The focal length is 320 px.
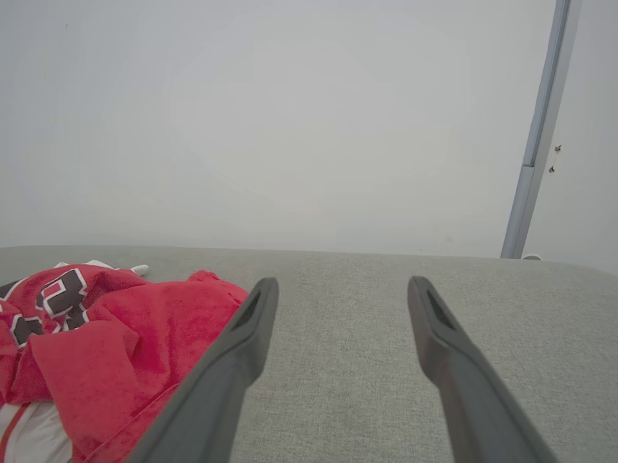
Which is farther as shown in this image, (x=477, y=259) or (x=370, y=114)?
(x=370, y=114)

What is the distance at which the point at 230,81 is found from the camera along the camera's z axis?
0.533m

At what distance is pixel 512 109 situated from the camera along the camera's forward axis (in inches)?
18.84

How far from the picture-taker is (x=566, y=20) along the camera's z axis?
1.408 feet

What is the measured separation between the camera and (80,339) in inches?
8.36

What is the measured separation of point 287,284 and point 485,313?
217mm

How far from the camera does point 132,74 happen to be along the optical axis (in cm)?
55.2

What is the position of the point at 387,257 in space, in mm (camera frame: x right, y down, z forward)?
(108, 36, 432)

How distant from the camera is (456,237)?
1.915 ft

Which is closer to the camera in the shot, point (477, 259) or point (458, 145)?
point (477, 259)

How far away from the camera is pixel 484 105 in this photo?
19.07 inches

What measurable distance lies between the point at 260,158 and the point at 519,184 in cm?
46.7

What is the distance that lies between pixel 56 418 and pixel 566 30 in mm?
738

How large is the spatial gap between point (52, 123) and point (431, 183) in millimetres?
706

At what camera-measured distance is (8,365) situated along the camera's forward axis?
0.210 m

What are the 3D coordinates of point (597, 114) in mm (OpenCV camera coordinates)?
(481, -196, 479)

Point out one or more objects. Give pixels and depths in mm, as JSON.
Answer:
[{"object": "grey upright strip", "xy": [539, 129], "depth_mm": 502}]

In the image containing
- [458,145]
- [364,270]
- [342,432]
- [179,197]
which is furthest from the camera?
[179,197]
